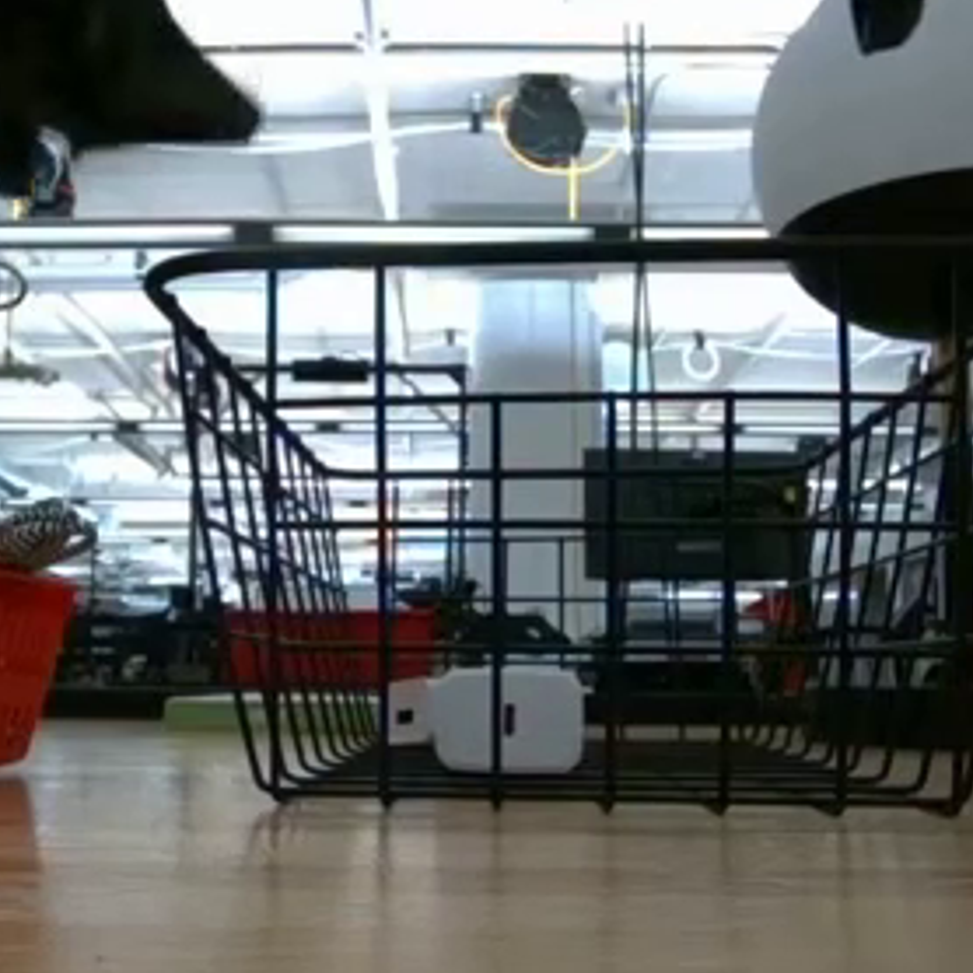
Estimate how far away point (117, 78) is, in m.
0.429
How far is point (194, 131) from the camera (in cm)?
47.8
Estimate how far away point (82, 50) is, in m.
0.464
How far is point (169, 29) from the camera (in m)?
0.452
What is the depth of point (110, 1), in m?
0.389
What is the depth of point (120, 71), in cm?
42.5
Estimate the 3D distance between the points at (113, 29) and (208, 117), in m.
0.062
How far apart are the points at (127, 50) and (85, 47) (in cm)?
5.9
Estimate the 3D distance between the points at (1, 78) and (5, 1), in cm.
3.3
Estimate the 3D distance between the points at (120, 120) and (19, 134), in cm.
7.8
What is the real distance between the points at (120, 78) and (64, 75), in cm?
4.8
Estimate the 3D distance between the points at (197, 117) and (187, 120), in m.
0.005
